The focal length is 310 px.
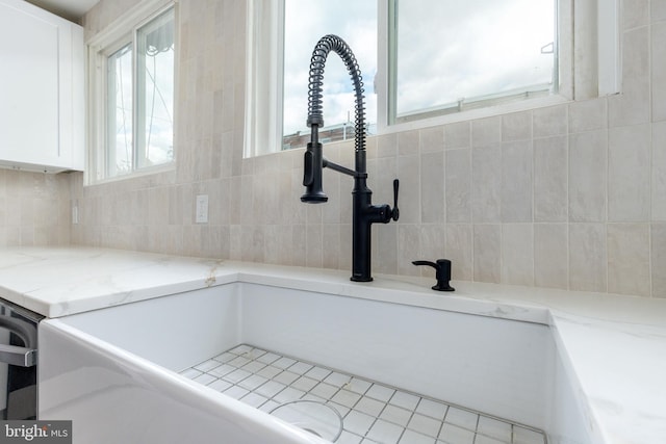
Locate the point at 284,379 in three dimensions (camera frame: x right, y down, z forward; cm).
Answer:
(-11, 34, 67)

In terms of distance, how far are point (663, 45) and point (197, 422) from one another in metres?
1.00

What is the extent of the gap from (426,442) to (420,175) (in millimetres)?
605

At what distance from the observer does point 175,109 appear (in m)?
1.51

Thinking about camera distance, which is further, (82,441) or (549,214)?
(549,214)

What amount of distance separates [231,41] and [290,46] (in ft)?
0.84

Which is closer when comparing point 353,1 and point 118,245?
point 353,1

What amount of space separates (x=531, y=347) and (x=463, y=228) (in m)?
0.32

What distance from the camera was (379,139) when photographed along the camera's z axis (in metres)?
0.91

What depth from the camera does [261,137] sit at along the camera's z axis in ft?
4.12

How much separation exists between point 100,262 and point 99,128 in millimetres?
1344

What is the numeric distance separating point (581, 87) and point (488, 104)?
196 mm

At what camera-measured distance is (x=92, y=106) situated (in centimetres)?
206

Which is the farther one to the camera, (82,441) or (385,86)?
(385,86)

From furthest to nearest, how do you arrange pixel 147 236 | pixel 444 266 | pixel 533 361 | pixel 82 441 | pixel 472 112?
1. pixel 147 236
2. pixel 472 112
3. pixel 444 266
4. pixel 533 361
5. pixel 82 441

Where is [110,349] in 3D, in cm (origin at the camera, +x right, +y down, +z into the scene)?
(-27, 16, 38)

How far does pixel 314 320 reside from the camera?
2.50ft

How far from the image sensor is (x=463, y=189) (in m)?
0.78

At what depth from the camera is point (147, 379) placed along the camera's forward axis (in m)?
0.32

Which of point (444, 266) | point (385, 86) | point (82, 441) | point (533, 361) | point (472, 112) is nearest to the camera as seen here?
point (82, 441)

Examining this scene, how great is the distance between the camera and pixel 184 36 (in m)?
1.46

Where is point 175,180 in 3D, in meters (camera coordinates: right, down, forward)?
(-0.75, -0.20, 1.46)

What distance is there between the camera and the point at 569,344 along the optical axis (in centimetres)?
39
